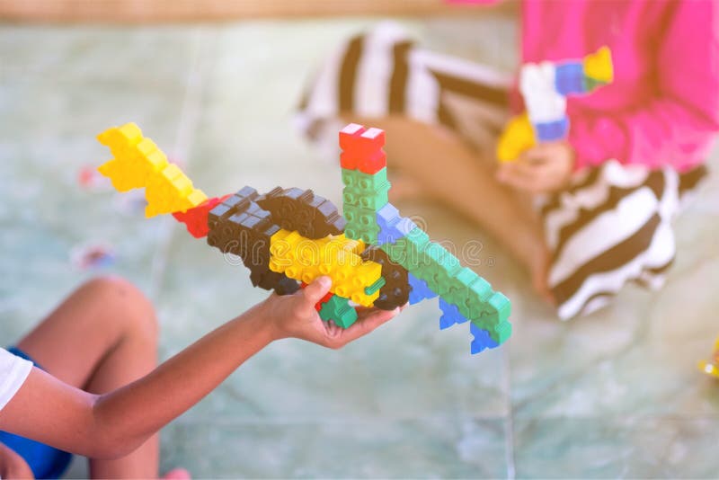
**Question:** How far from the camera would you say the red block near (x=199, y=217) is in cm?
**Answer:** Roughly 123 cm.

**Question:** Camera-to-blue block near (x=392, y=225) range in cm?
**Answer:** Roughly 115 cm.

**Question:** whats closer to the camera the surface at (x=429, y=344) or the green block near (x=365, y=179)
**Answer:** The green block near (x=365, y=179).

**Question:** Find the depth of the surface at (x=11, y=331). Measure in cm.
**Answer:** Roughly 171 cm.

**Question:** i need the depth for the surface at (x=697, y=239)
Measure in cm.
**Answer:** Roughly 175 cm.

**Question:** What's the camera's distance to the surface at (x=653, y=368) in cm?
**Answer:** Roughly 157 cm.

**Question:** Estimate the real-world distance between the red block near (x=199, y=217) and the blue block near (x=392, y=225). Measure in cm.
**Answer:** Roughly 20 cm.

